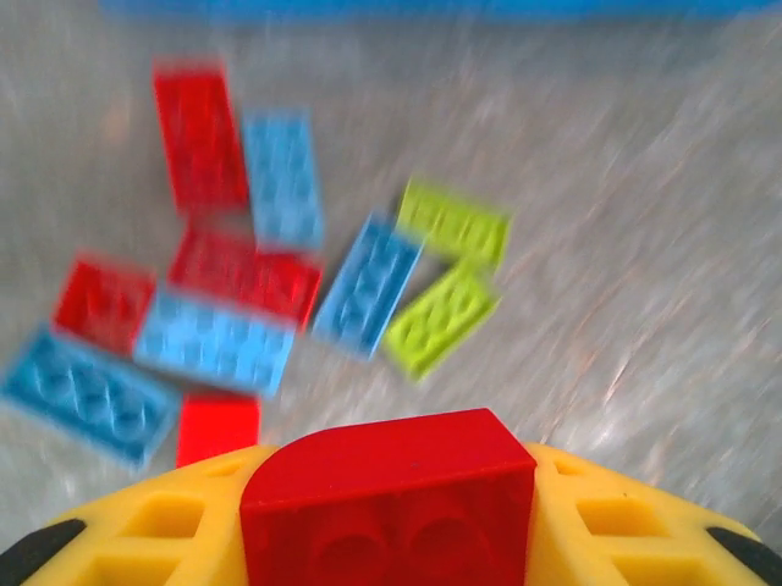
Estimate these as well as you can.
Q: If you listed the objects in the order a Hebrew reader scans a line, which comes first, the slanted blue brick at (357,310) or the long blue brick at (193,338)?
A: The slanted blue brick
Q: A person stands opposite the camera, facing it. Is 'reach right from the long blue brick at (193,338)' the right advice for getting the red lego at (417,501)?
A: No
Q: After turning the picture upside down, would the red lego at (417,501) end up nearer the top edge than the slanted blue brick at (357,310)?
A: Yes
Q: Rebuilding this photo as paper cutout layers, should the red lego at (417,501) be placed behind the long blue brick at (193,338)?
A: No
